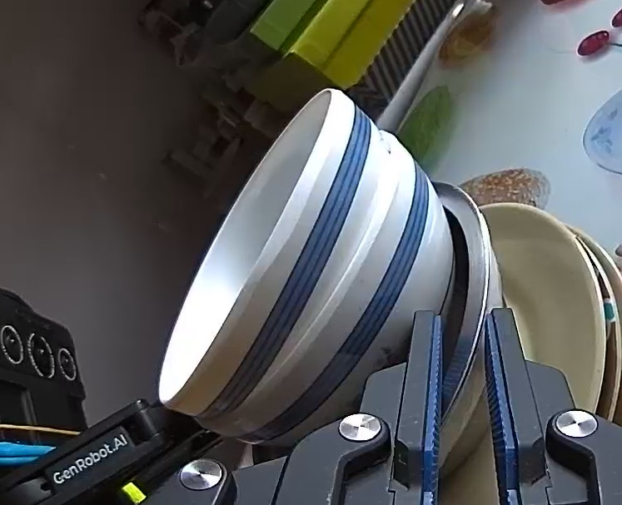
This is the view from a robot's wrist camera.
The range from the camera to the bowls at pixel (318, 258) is 11 cm.
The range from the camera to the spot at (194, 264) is 110 cm.
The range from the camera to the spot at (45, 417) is 21 cm.
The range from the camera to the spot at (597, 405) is 11 cm.
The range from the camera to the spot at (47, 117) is 95 cm.
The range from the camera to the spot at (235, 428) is 13 cm.
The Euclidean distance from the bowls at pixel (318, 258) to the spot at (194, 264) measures 102 cm.
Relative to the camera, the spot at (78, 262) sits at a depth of 101 cm.
